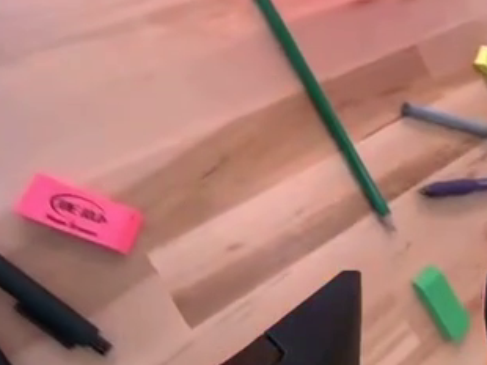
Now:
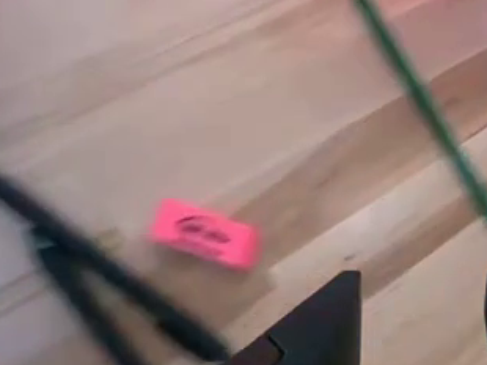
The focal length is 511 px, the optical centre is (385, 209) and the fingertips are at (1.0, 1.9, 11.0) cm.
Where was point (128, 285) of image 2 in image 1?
out of view
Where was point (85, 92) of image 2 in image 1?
out of view
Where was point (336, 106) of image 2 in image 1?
[229, 96]
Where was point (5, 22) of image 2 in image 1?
out of view
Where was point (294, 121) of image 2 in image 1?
[184, 108]
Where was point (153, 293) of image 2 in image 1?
[15, 273]
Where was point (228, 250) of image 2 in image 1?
[106, 231]
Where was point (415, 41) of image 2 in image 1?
[310, 43]
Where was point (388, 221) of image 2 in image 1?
[278, 212]
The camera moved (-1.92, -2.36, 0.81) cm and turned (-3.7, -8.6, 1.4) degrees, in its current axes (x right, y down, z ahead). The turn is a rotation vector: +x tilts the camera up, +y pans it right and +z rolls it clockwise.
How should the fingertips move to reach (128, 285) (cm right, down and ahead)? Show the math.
Match in image 1: out of view, so can't triangulate
Depth ≈ 23.3 cm
Right of the camera = (x - centre x) × depth / focal length = (128 - 385) × 23.3 / 511 = -11.7 cm
Down from the camera = (y - centre y) × depth / focal length = (285 - 209) × 23.3 / 511 = 3.5 cm
Offset = (right, down, depth) - fingertips = (-11.7, 3.5, 23.3) - (1.0, 1.9, 11.0) = (-12.7, 1.6, 12.3) cm
Between the fingers? no
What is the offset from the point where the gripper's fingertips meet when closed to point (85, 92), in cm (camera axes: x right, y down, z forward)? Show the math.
Match in image 1: out of view, so can't triangulate
Depth ≈ 24.1 cm
Right of the camera ≈ -14.3 cm
Down from the camera ≈ -5.6 cm
Offset = (right, down, depth) - fingertips = (-14.3, -5.6, 24.1) - (1.0, 1.9, 11.0) = (-15.3, -7.5, 13.1) cm
Between the fingers? no
